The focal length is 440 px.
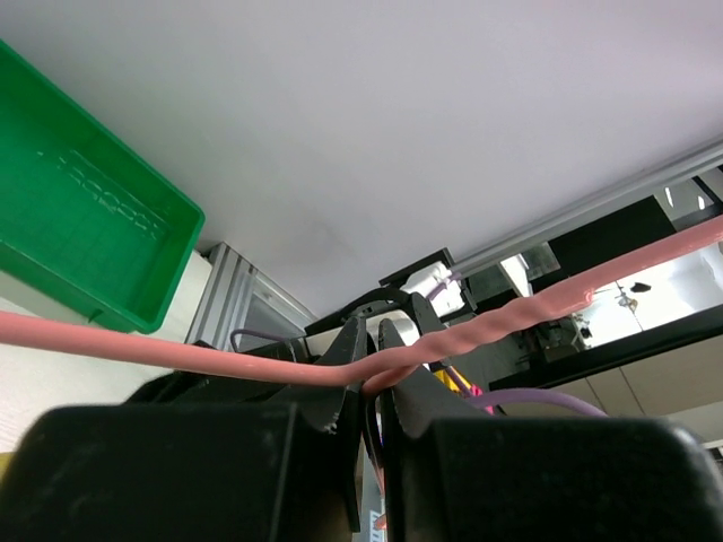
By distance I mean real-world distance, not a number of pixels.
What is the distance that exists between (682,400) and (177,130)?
404.4cm

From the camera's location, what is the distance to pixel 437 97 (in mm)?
612

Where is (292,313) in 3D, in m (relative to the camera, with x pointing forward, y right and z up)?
(0.894, -0.152, -0.084)

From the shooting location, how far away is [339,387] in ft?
0.287

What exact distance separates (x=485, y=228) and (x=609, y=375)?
3225 millimetres

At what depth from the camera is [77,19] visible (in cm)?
54.1

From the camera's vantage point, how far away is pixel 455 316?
55.5 centimetres

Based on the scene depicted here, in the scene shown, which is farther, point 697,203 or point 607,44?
point 697,203

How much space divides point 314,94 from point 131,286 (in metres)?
0.368

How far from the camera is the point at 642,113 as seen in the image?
0.637m

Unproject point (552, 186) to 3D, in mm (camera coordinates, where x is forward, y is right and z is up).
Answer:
(729, 308, 141)

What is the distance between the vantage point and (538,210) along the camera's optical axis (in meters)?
0.765

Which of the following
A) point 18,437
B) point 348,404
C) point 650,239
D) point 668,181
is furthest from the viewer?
point 650,239

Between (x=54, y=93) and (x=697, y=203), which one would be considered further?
(x=697, y=203)

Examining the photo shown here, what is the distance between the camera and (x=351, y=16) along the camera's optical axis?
1.765 feet

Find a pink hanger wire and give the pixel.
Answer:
[123,342]

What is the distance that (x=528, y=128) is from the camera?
65.0 cm

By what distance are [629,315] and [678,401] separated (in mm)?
905
